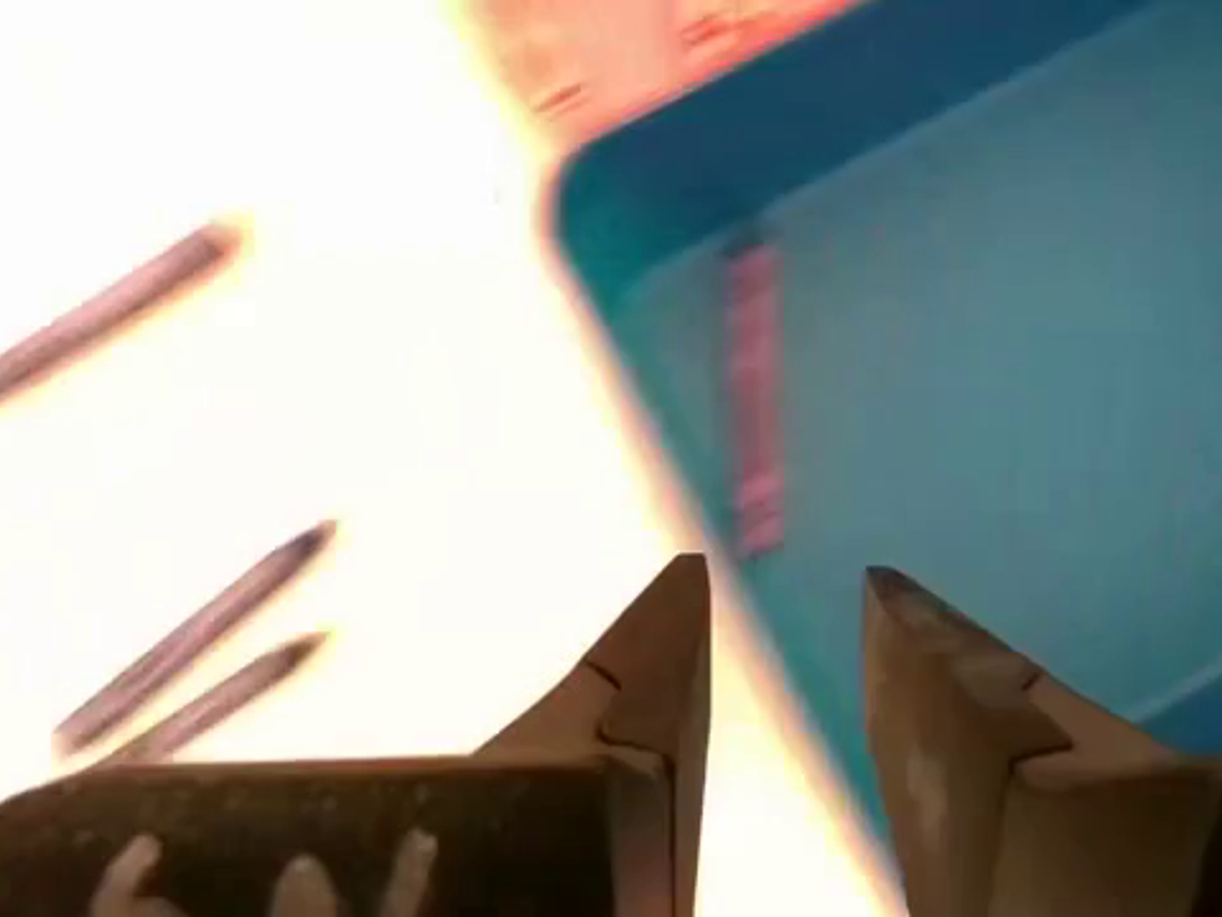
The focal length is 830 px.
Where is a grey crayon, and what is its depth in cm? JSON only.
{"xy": [161, 663], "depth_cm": 21.8}
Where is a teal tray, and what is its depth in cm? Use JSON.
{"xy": [1073, 189], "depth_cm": 22.7}
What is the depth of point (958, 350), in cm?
22.4
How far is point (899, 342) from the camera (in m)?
0.224
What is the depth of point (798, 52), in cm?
17.9
